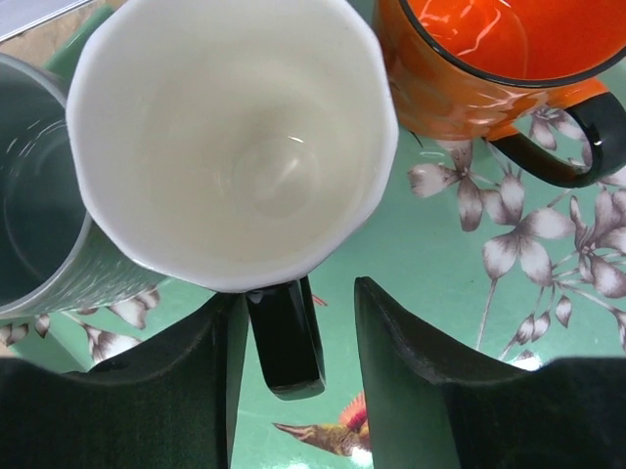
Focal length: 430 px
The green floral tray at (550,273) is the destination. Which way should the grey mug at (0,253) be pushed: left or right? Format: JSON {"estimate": "right"}
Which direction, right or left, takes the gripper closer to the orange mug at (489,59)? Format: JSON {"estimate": "right"}
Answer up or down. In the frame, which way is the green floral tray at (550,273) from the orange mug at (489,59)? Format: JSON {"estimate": "down"}
